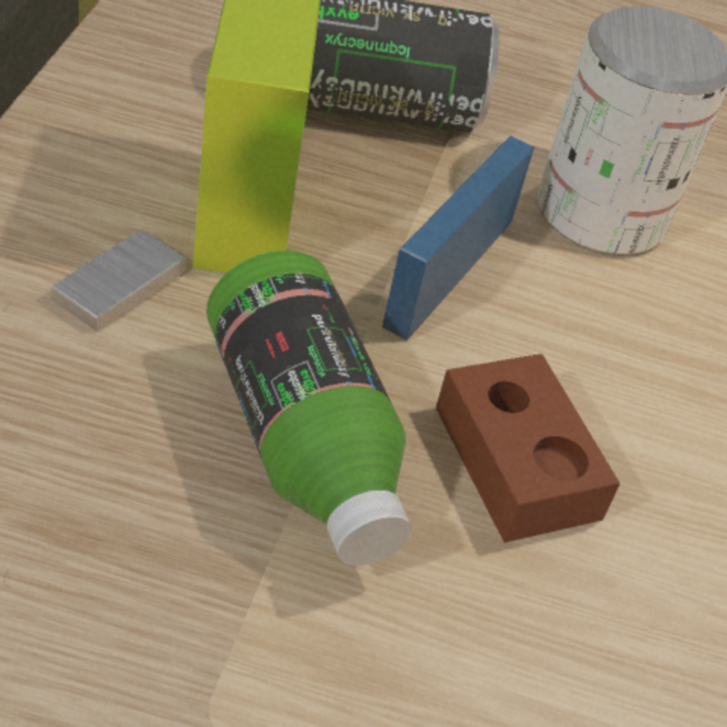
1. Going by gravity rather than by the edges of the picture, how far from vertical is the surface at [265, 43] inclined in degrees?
90 deg
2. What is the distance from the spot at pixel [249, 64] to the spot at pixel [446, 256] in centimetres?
13 centimeters
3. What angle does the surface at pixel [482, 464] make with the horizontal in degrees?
90 deg
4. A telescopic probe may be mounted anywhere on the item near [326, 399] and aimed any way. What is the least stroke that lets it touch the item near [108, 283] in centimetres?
4 centimeters
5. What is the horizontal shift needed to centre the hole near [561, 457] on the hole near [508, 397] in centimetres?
4 centimeters
